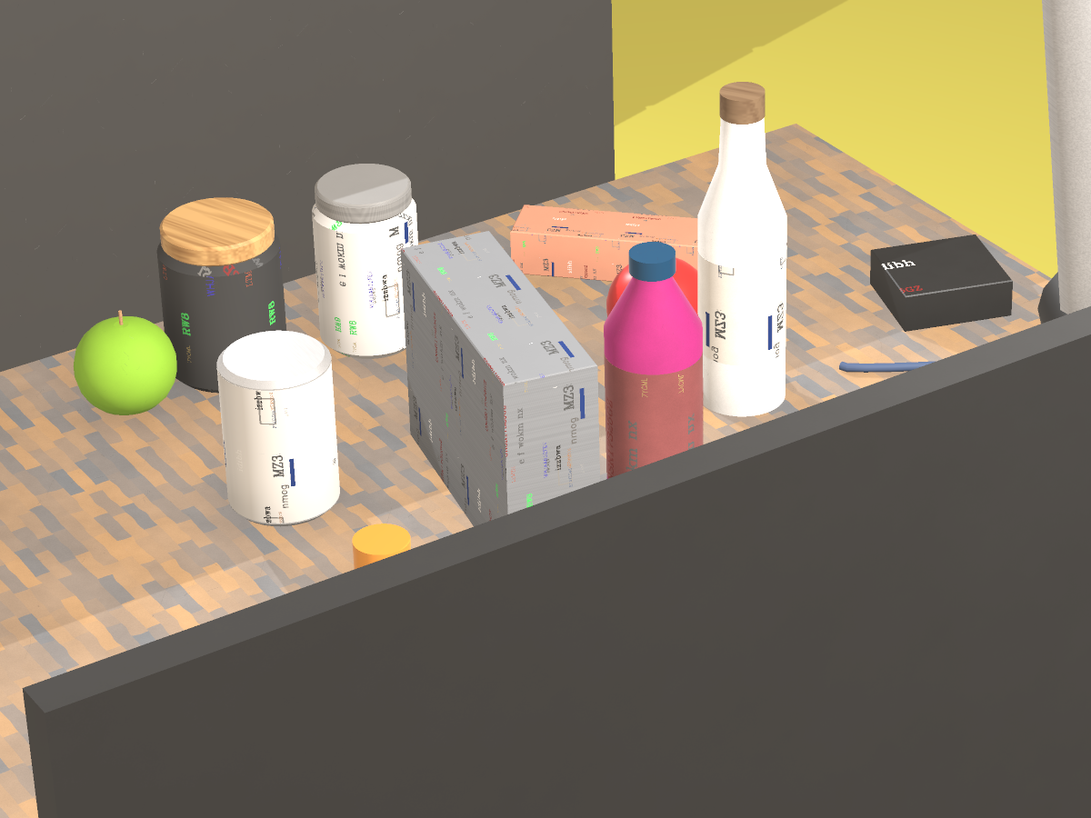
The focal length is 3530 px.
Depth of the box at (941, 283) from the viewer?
2.51 m.

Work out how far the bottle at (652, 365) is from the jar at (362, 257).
0.29 m.

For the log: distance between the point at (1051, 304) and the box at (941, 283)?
0.24 m.

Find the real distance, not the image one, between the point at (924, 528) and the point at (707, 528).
0.12 m.

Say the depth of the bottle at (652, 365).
2.25 m.

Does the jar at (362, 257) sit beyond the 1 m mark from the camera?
Yep.

